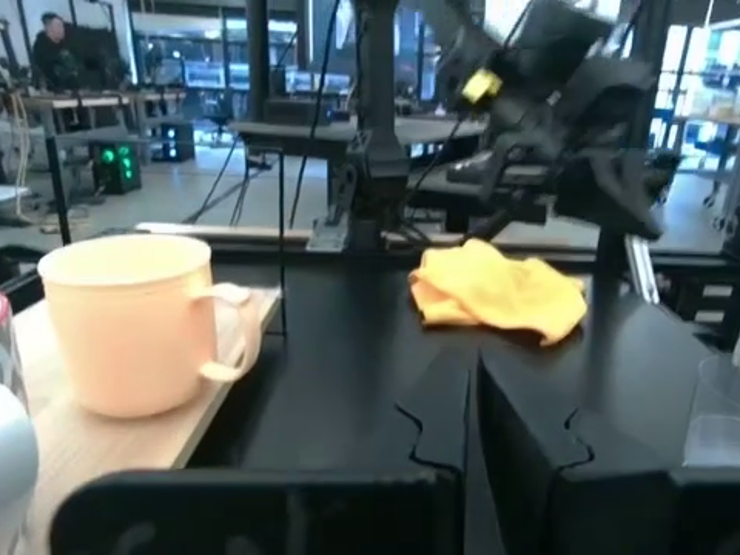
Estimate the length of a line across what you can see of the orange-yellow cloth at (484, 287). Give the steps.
Real size ≈ 19.8 cm
Endpoints: (410, 275), (587, 305)
Apparent size = √((587 - 410)² + (305 - 275)²) = 180 px
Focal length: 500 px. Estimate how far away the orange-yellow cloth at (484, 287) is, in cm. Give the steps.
Depth = focal length · real size / apparent size = 500 · 19.8 / 180 = 55.0 cm
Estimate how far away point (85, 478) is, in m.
0.239
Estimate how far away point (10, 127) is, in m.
3.379
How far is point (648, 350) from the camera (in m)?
0.490
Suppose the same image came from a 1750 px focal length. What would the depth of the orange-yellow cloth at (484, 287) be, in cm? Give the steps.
Depth = focal length · real size / apparent size = 1750 · 19.8 / 180 = 192.5 cm
